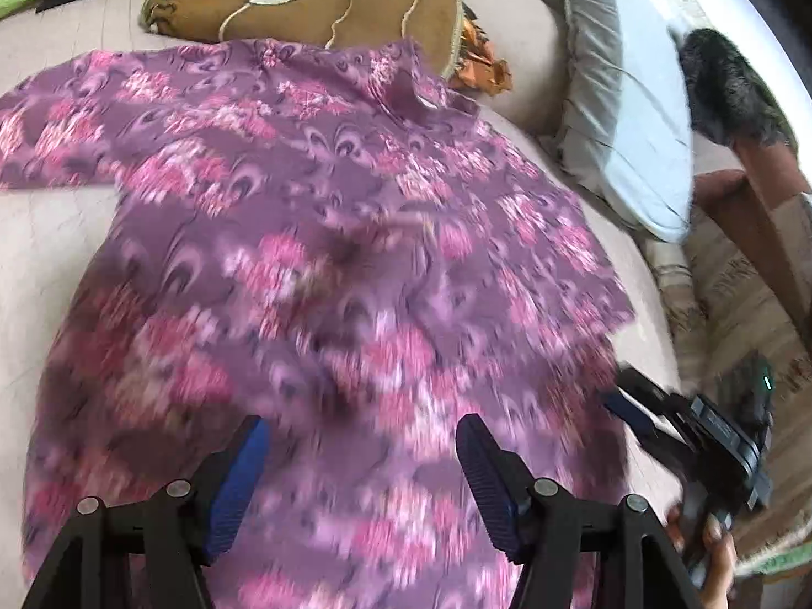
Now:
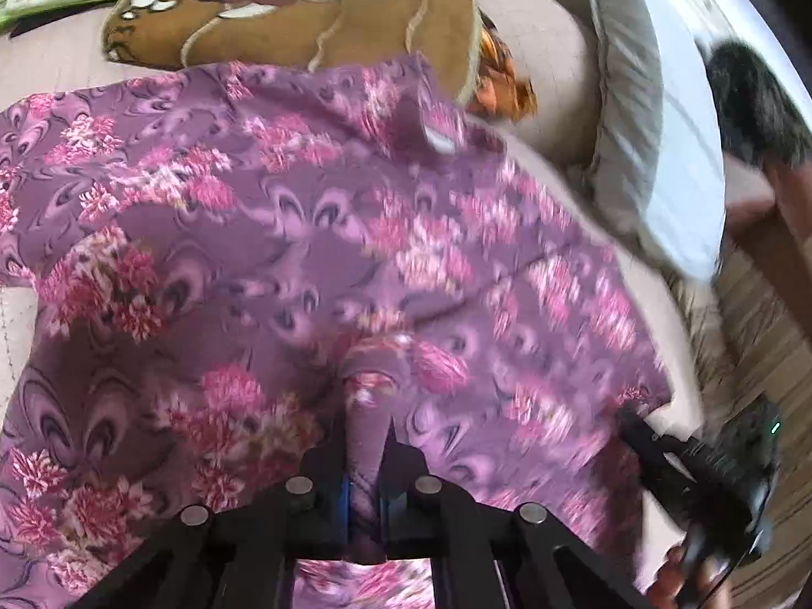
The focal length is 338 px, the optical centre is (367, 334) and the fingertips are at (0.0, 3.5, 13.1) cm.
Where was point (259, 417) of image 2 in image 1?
[303, 266]
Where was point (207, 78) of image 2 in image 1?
[246, 49]
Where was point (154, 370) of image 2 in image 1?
[225, 232]
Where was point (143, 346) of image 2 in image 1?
[216, 217]
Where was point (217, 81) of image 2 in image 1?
[254, 53]
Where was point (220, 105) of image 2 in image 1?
[257, 70]
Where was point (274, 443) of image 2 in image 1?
[314, 286]
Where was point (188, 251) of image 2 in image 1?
[249, 160]
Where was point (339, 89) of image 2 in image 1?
[351, 63]
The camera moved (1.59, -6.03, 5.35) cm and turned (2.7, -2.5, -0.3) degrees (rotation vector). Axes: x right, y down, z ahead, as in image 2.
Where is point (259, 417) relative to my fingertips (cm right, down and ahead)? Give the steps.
Same point in image 1: (303, 266)
Lens distortion: small
Without the rotation = (303, 266) rotated by (-2.7, 2.5, 0.3) degrees = (319, 283)
Disparity in y = 283 − 417 = -134 px
Pixels from centre = 283 − 334 = -51 px
Depth = (focal length × move down − pixels from centre × move ahead) / disparity = (338 × (-6.03) − (-51) × 5.35) / (-134) = (-2038.14 − (-272.85)) / (-134) = -1765.29 / (-134) = 13.2 cm
Right of the camera ≈ -4.5 cm
Down from the camera ≈ 3.4 cm
Offset = (right, down, depth) − fingertips = (-4.5, 3.4, 13.2) − (0.0, 3.5, 13.1) = (-4.5, -0.1, 0.1) cm
Between the fingers? maybe
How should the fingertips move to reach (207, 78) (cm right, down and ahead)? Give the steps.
Same point in image 1: (246, 49)
Lens distortion: too large to triangulate
Depth by eye ≈ 16.0 cm
Right of the camera ≈ -10.9 cm
Down from the camera ≈ -17.4 cm
Offset = (right, down, depth) − fingertips = (-10.9, -17.4, 16.0) − (0.0, 3.5, 13.1) = (-10.9, -20.9, 2.9) cm
Between the fingers? no
